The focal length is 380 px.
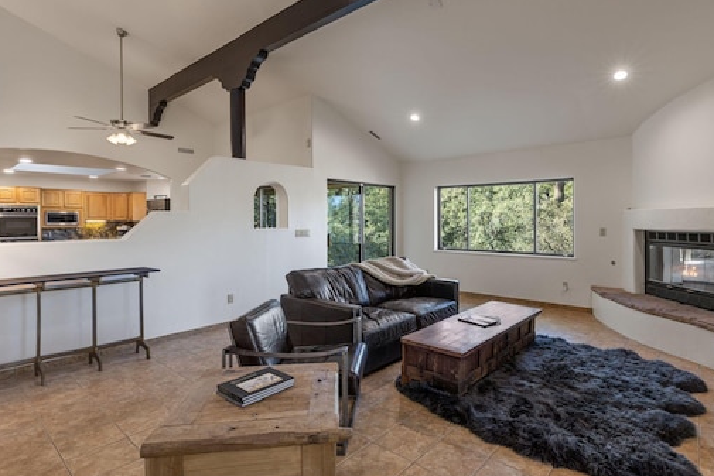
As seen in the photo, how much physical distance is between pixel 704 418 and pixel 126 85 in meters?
7.92

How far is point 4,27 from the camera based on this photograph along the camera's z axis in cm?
501

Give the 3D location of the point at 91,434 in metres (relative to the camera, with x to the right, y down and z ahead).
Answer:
(-1.72, 1.28, 2.70)

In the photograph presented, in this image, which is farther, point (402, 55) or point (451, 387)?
point (402, 55)

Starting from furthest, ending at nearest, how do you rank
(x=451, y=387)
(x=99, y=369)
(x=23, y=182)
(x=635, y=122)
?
(x=23, y=182) > (x=635, y=122) > (x=99, y=369) > (x=451, y=387)

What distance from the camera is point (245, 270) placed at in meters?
5.23

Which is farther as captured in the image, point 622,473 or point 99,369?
point 99,369

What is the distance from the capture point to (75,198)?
841cm

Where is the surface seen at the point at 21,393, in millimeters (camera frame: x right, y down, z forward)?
(-2722, 1271, 3435)

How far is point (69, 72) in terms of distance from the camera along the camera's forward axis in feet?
18.4

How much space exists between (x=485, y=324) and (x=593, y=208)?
3.17 metres

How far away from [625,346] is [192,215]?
5126mm

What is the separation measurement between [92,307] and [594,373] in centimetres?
483

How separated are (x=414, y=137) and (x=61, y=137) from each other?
5048mm

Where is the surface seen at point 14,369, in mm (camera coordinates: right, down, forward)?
(-3133, 1210, 3871)

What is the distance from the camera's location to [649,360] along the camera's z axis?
3.34 meters

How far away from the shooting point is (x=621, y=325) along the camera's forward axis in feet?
13.8

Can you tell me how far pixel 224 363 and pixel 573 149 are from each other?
539 centimetres

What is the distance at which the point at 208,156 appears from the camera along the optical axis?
7361 mm

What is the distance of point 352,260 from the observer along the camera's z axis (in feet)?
21.9

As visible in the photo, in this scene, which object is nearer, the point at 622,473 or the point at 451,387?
the point at 622,473

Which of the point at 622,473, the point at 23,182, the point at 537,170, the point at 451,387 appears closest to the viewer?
the point at 622,473

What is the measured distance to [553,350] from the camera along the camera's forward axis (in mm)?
3633
